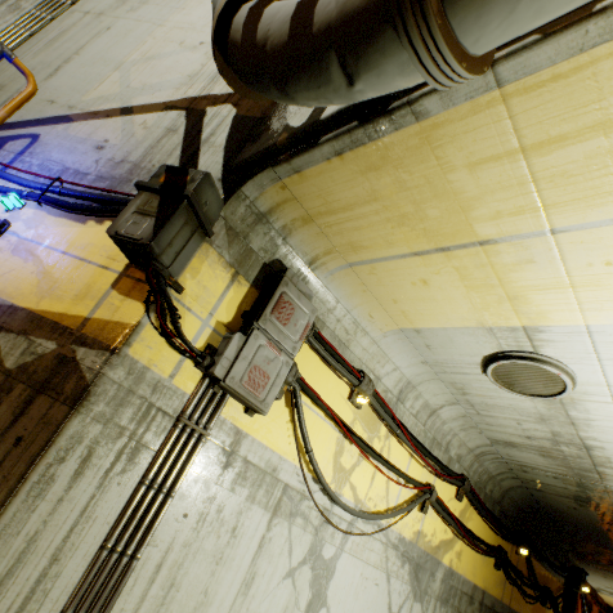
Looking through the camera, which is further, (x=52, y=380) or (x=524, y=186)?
(x=52, y=380)

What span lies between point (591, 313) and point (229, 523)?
3.37 m

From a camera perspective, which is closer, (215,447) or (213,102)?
(215,447)

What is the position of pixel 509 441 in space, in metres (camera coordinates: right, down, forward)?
(2.88, 1.93, 5.78)

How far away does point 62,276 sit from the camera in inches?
129

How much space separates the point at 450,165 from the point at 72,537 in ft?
11.2

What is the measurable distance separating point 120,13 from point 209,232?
14.0 ft

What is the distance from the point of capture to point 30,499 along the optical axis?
8.00ft

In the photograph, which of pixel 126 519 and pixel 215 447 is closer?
pixel 126 519

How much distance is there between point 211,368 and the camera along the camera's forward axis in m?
3.22

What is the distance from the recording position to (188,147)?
400 centimetres

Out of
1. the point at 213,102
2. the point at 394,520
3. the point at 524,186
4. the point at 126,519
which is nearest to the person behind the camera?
the point at 524,186

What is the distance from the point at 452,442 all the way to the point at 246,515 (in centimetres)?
371

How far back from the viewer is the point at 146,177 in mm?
3830

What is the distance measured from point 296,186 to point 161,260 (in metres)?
1.25

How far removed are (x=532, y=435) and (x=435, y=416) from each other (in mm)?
1220

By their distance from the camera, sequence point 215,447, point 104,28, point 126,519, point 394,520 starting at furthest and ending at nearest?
point 104,28, point 394,520, point 215,447, point 126,519

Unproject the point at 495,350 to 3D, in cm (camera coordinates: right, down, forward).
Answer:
(190, 46, 414)

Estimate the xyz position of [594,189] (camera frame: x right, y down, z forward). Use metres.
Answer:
(1.66, -0.66, 2.43)

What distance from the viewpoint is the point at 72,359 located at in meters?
2.86

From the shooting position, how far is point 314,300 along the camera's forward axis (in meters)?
4.21

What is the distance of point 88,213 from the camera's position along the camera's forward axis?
11.6 ft

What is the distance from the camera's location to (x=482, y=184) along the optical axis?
2.71 metres
